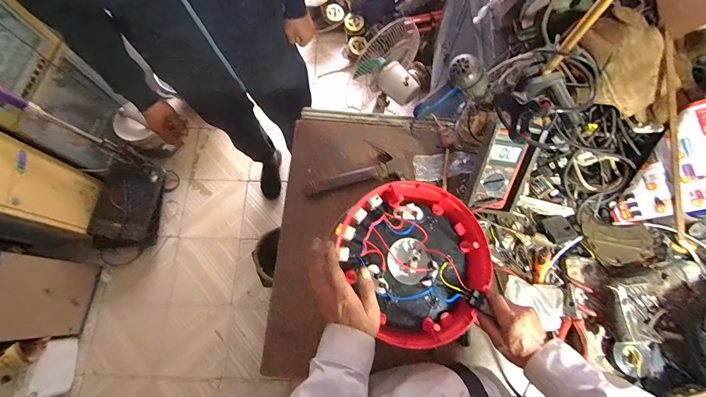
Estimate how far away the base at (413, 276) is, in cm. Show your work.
Endpoints: (379, 186), (458, 339)
Real size: about 29.5 cm
Apparent size = sqrt((458 - 379)^2 + (339 - 186)^2) = 172 px
Focal length: about 320 px
Depth = focal length * real size / apparent size = 320 * 29.5 / 172 = 54.9 cm
